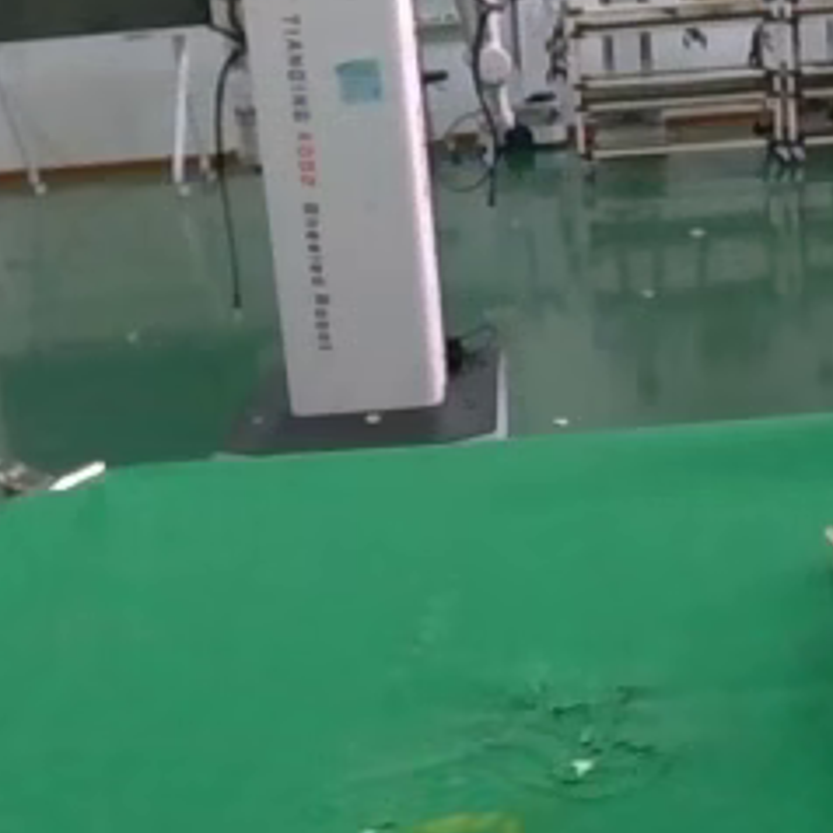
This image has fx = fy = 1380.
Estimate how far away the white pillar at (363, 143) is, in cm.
276.8
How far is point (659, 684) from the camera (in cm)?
61.4
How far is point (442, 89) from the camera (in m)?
6.04
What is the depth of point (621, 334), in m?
3.81
